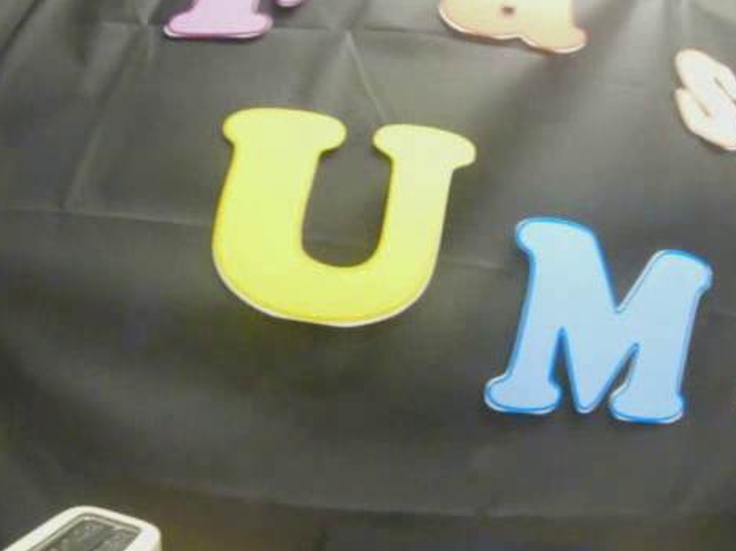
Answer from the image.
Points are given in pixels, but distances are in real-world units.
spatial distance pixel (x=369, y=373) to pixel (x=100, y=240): 45.8 cm
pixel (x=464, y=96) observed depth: 77.5 cm
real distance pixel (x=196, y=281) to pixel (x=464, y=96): 52.7 cm
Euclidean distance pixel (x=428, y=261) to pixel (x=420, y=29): 47.6 cm
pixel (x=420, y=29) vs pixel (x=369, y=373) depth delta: 10.6 cm
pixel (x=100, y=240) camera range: 68.8 cm
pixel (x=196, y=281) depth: 68.7 cm
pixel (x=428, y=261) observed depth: 70.6 cm
